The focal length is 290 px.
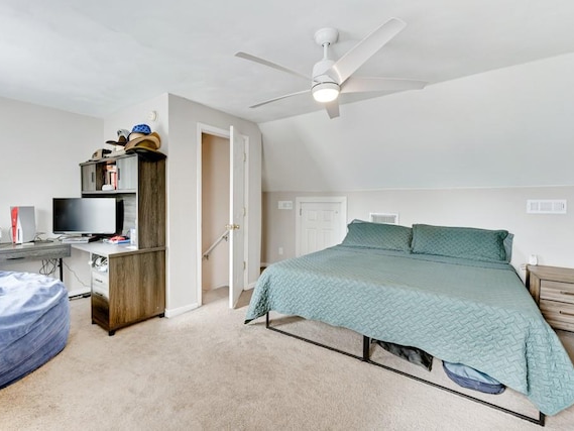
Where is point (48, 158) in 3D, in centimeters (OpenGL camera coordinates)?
(-288, 68, -338)

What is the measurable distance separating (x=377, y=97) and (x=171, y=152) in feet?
7.47

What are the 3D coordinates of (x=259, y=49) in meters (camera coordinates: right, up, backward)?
(-0.21, 1.23, -2.16)

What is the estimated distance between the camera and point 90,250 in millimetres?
2810

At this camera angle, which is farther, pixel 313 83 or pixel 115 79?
pixel 115 79

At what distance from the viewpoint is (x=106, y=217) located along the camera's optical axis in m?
3.29

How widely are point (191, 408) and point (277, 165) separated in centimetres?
347

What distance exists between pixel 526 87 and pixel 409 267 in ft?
6.04

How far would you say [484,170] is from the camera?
336 centimetres

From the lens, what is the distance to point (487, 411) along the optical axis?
180cm

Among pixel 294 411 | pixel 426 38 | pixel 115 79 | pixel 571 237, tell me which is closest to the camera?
pixel 294 411

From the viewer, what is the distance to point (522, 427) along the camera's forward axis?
1.69 meters

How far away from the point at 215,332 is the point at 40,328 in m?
1.34

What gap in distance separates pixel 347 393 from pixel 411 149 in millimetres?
2730

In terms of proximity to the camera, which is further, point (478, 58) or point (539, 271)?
point (539, 271)

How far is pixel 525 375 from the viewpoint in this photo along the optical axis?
1677mm

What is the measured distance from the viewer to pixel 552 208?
10.5 feet

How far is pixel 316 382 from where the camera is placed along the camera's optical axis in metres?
2.03

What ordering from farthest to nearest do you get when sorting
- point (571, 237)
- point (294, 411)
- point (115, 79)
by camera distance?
point (571, 237)
point (115, 79)
point (294, 411)

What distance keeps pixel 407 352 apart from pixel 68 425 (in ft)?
7.51

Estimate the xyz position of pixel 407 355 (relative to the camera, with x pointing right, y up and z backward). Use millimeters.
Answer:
(930, -1096, -2328)

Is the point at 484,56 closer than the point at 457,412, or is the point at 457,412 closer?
the point at 457,412

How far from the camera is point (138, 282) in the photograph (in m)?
2.80
